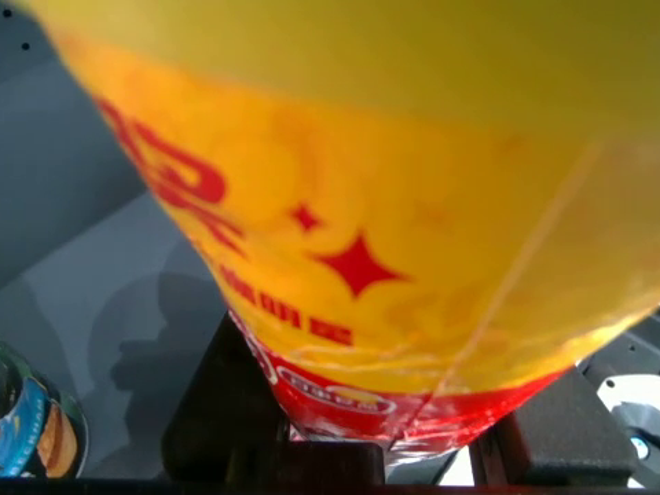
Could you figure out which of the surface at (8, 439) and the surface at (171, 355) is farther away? surface at (171, 355)
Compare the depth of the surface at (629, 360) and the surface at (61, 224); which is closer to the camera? surface at (61, 224)
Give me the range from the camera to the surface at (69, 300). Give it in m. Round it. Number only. 0.24
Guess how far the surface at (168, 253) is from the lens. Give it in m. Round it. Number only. 0.26
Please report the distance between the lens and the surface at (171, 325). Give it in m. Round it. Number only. 0.24
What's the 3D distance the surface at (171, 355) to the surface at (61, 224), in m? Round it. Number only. 0.11
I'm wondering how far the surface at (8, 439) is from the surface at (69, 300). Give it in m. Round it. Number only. 0.11
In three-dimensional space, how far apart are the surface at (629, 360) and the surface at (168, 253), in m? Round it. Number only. 0.42
